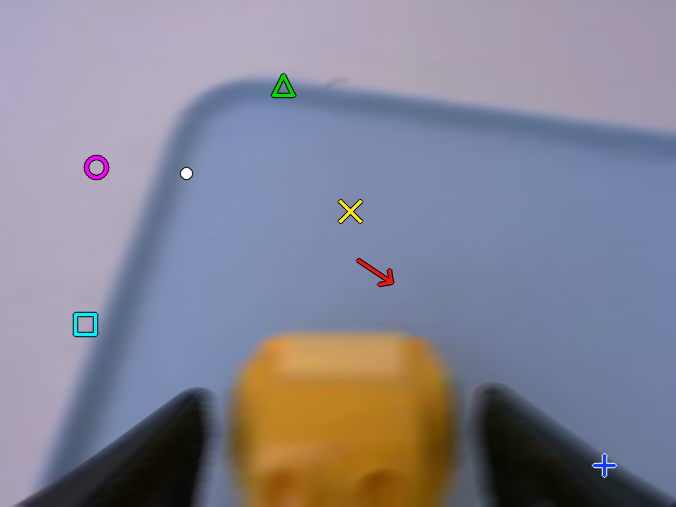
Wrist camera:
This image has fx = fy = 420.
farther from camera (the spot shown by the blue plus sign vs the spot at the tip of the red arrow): The spot at the tip of the red arrow.
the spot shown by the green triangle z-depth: 7.8 inches.
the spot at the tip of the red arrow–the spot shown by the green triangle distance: 4.3 inches.
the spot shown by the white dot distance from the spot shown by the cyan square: 2.9 inches.
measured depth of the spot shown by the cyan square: 6.3 inches.
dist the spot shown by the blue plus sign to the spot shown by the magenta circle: 8.3 inches.
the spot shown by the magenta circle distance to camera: 7.4 inches.
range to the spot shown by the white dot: 7.1 inches.
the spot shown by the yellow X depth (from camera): 6.9 inches.
